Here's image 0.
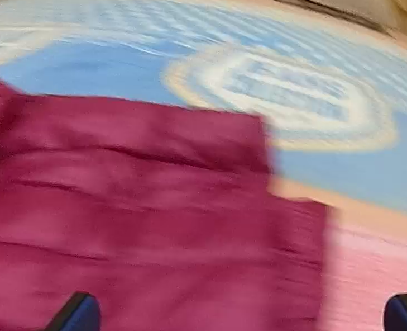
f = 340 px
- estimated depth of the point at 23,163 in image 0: 213 millimeters
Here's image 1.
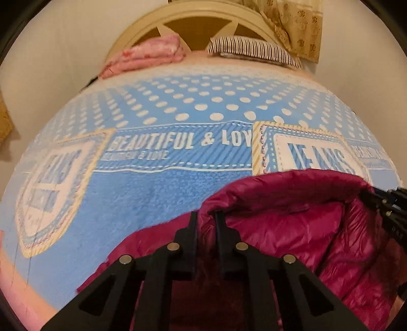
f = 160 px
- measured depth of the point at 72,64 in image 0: 448 millimeters
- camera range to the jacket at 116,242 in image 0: 177 millimeters
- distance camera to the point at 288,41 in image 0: 684 millimeters
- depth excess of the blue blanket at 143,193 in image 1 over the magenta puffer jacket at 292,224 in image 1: 52 millimeters
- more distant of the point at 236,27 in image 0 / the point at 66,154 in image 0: the point at 236,27 in image 0
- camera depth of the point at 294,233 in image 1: 135 millimeters
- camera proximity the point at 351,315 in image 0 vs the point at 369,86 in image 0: the point at 351,315 in image 0
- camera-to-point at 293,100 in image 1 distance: 383 millimeters
